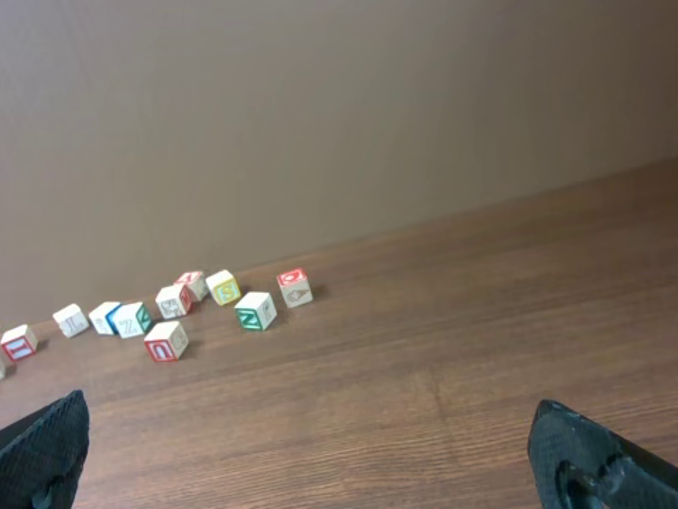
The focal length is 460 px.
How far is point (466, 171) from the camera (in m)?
0.596
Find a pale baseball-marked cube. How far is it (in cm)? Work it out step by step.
Position in the image: (254, 310)
Opposite edges: (236, 311), (276, 311)
Apparent size = 276 - 236 = 40 px
Actual size ~ 4.2 cm
Depth = focal length * actual size / apparent size = 460 * 4.2 / 40 = 48.3 cm
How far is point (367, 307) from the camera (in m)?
0.466
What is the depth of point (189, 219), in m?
0.615
